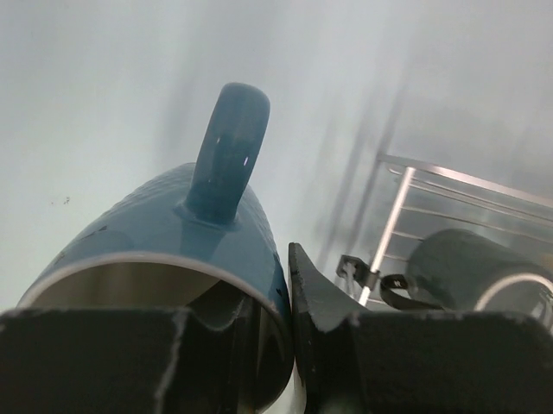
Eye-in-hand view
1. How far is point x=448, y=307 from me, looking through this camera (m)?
Approximately 0.26 meters.
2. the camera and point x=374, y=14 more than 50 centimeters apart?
no
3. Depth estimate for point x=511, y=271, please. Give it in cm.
24 centimeters from the camera.
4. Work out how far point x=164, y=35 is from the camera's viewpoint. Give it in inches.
I'd say 12 inches.
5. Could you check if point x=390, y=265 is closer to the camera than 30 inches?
yes
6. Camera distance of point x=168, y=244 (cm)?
Close to 9 centimeters.
